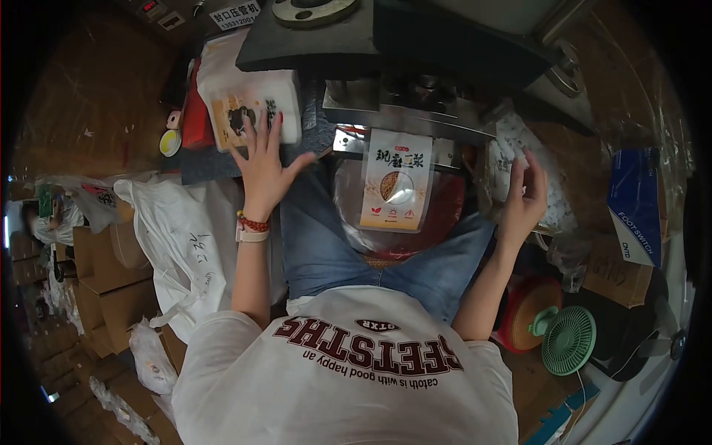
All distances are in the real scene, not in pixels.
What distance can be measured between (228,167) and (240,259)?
0.18 meters

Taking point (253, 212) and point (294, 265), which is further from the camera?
point (294, 265)

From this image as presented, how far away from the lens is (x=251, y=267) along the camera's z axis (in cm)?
32.4

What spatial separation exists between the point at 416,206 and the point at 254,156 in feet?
0.87

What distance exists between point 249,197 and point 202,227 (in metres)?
0.15

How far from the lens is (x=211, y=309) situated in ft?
1.45

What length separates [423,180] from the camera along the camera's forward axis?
1.062 feet

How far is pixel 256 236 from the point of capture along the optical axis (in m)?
0.32

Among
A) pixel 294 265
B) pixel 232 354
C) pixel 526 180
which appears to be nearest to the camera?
pixel 232 354

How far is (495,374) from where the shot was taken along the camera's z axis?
8.99 inches

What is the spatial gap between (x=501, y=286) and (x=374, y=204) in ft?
0.77

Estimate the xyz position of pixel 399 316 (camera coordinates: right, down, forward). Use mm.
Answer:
(66, 123, 306)

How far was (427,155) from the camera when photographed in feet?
1.03

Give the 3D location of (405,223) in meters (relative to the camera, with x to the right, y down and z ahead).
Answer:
(0.082, -0.009, 0.354)

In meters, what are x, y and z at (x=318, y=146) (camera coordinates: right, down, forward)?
(-0.060, -0.140, 0.363)

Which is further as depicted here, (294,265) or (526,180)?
(294,265)

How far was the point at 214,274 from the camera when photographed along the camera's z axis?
43.1 centimetres

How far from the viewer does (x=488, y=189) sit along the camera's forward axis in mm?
278

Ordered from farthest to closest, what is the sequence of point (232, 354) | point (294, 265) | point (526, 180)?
point (294, 265) > point (526, 180) > point (232, 354)

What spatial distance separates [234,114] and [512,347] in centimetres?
106.0

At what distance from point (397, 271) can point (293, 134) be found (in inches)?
14.66

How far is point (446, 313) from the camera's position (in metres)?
0.49
